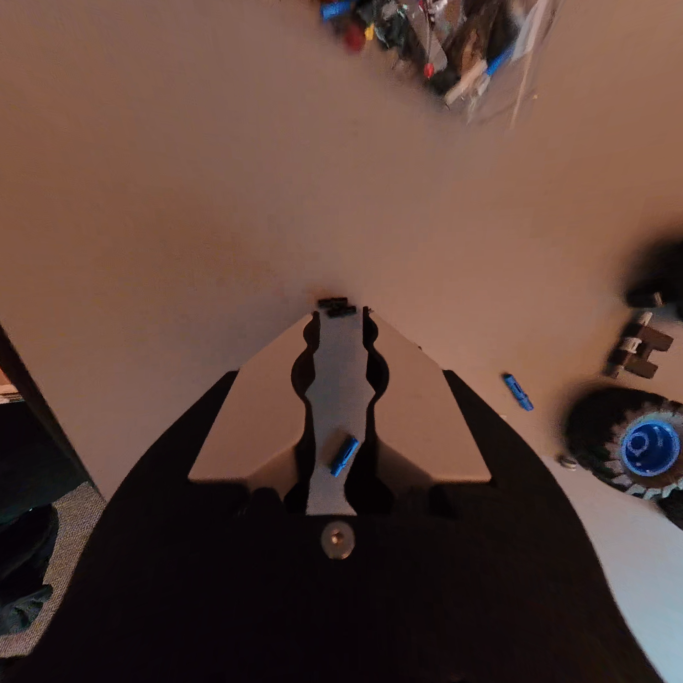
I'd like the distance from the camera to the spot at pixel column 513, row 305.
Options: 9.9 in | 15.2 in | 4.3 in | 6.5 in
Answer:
6.5 in
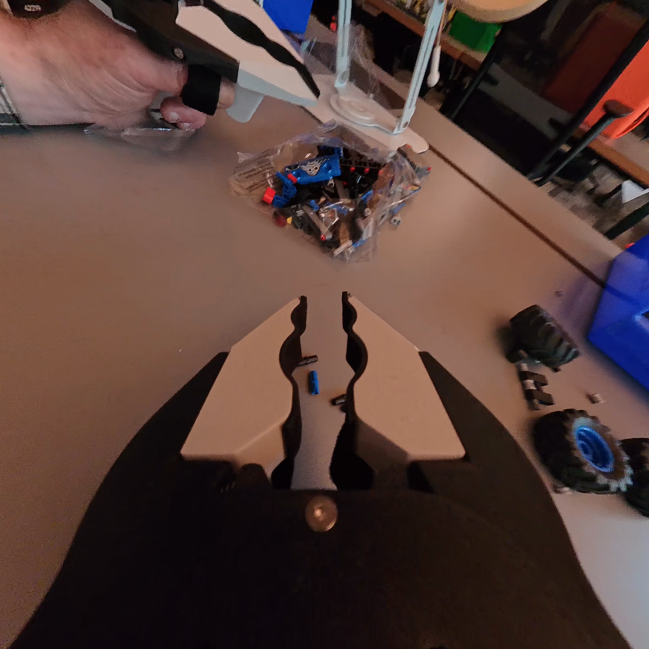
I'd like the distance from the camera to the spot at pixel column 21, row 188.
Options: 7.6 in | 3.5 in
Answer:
7.6 in
